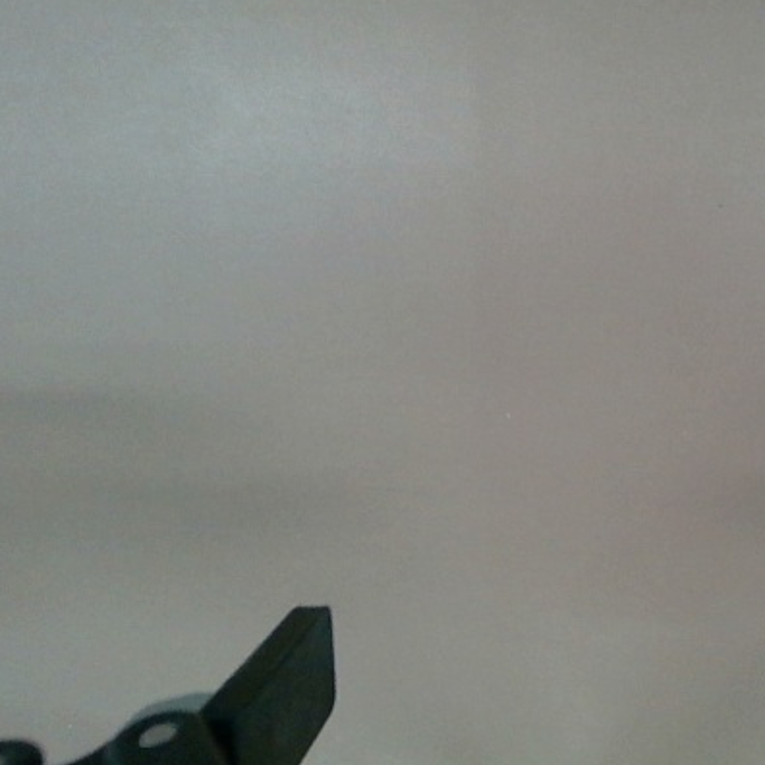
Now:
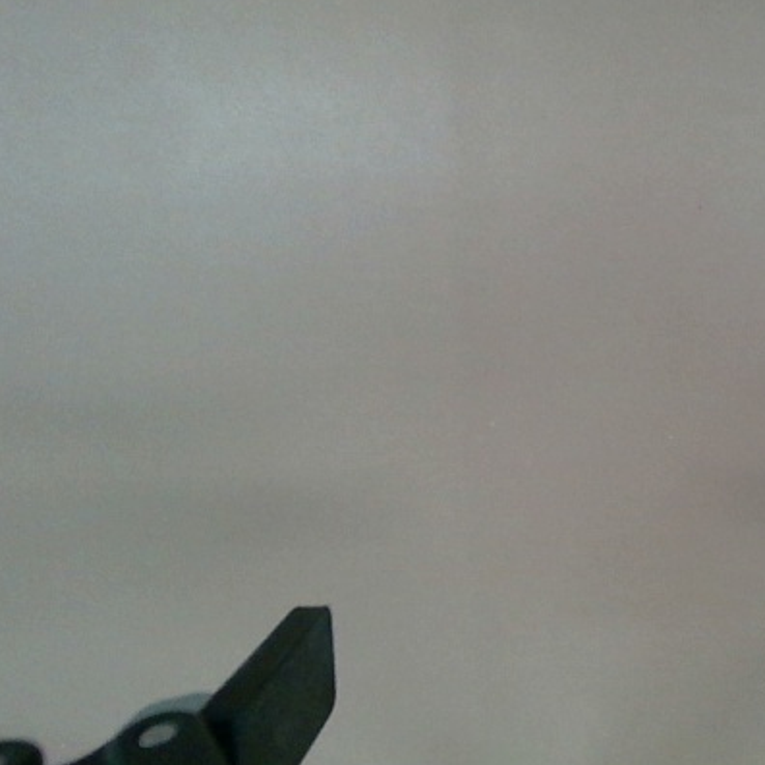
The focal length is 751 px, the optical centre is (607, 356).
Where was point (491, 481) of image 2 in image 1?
[505, 472]
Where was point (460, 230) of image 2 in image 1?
[482, 222]
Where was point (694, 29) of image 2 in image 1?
[719, 29]
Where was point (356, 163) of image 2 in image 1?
[380, 152]
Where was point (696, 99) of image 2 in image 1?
[719, 98]
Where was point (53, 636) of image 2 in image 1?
[65, 615]
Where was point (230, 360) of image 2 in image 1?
[250, 345]
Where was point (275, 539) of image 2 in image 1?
[289, 524]
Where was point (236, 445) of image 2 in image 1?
[253, 429]
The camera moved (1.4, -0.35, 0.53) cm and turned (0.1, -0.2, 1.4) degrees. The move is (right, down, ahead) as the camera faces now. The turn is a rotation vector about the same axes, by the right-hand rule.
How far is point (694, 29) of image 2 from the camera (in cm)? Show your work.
Match in image 1: (719, 29)
Lens distortion: small
Corrected for the turn = (719, 29) rotated by (-0.1, 0.2, -1.4) degrees = (714, 28)
Shift in x = 714 - 694 = 20 px
Pixels from centre = 714 - 607 = 107 px
Depth = (focal length * move right - pixels from centre * move ahead) / shift = (751 * 1.4 - 107 * 0.53) / 20 = (1051.4 - 56.71) / 20 = 994.69 / 20 = 49.7 cm
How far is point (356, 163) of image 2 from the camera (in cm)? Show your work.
Match in image 1: (380, 152)
Lens distortion: small
Corrected for the turn = (380, 152) rotated by (-0.1, 0.2, -1.4) degrees = (378, 159)
Shift in x = 378 - 356 = 22 px
Pixels from centre = 378 - 607 = -229 px
Depth = (focal length * move right - pixels from centre * move ahead) / shift = (751 * 1.4 - (-229) * 0.53) / 22 = (1051.4 - (-121.37)) / 22 = 1172.77 / 22 = 53.3 cm
